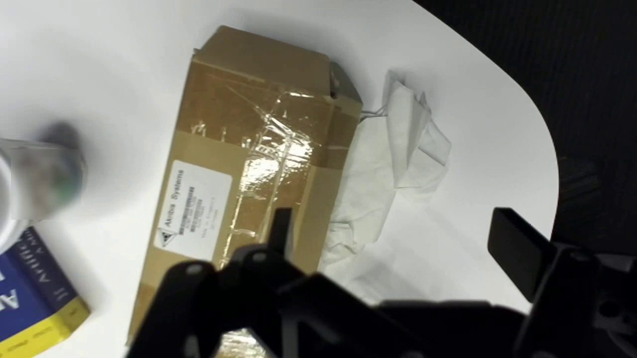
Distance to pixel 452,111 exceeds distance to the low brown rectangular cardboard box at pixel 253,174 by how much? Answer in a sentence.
Behind the low brown rectangular cardboard box at pixel 253,174, at a greater camera distance, sits pixel 452,111, by 0.070 metres.
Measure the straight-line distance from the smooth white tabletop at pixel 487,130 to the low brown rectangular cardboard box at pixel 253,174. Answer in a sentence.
Going straight from the smooth white tabletop at pixel 487,130 to the low brown rectangular cardboard box at pixel 253,174 covers 0.243 metres.
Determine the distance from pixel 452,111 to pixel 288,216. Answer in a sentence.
As the crow flies, pixel 452,111 to pixel 288,216 is 0.278 metres.
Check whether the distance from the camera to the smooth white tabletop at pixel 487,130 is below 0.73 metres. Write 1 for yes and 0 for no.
1
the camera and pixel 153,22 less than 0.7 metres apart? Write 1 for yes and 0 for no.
1
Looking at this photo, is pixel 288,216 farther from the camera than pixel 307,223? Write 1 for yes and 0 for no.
0
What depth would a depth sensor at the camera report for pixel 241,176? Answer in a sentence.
The distance between the lens and pixel 241,176 is 0.298 metres.
